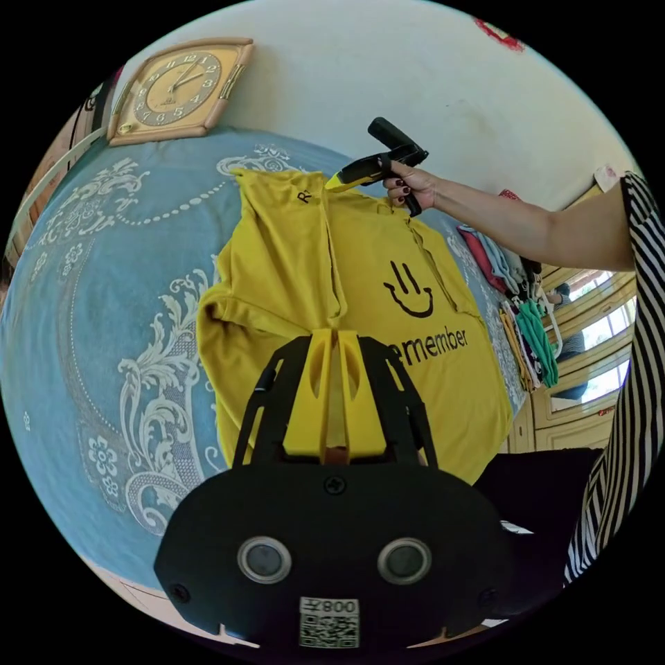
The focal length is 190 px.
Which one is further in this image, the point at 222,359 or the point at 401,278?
the point at 401,278

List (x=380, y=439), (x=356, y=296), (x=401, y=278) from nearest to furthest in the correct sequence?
(x=380, y=439), (x=356, y=296), (x=401, y=278)

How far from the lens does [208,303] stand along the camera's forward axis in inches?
6.00

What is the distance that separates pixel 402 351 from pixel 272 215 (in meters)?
0.27

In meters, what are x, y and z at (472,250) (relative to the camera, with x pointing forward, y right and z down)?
(0.723, 0.647, -0.410)

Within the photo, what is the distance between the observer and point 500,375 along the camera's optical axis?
416mm

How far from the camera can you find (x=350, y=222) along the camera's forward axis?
0.33 metres

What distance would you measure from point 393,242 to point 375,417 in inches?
15.71

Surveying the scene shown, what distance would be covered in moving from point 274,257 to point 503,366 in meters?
0.70

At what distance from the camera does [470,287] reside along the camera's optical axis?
0.54 metres

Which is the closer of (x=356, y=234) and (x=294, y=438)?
(x=294, y=438)

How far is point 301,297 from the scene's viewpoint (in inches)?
8.49

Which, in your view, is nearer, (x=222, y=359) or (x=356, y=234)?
(x=222, y=359)

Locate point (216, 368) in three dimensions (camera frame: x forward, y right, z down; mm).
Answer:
(146, -100, 26)

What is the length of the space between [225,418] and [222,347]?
6.1 cm

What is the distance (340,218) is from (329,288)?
17.7cm

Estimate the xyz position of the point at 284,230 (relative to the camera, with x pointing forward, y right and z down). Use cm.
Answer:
(24.4, -7.0, -15.1)

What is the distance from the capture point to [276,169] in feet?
1.02

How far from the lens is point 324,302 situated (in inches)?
9.19

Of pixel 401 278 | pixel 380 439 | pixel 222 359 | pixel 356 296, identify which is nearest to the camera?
pixel 380 439

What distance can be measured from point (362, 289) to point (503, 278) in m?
0.83

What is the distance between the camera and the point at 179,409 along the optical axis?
0.13 m

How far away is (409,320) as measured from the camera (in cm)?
29.9
